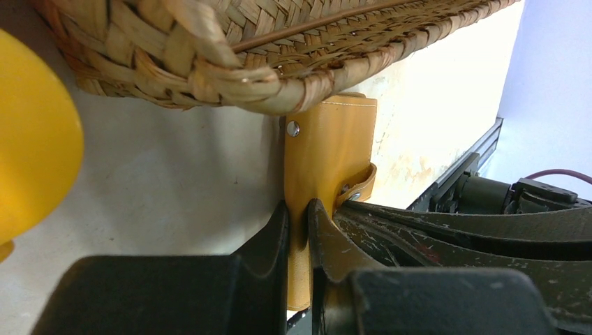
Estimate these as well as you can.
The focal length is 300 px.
**What's the 3D distance point (287, 17) to point (363, 254)?**
3.7 inches

**Which of these two is further from the camera: point (363, 254), point (287, 17)?**
point (287, 17)

**Tell me the distance between point (404, 45) and point (181, 234).**
3.8 inches

**Depth ordering question: point (404, 45) in front of point (181, 234) relative to the camera? Reply YES or NO.**
YES

